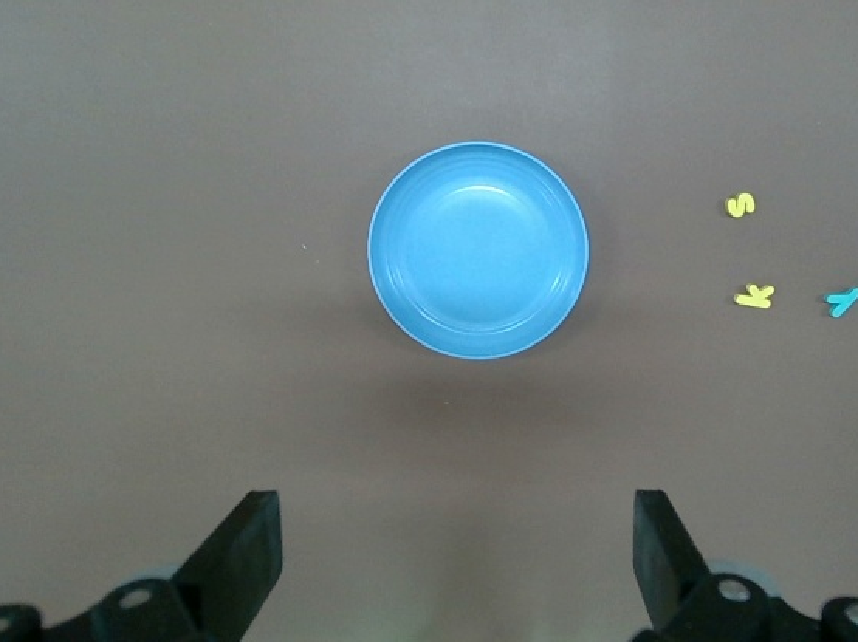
Could a parallel gripper set to 0.08 metres close around the blue plate?
no
Give me the range from the camera to the blue plate.
~0.550 metres
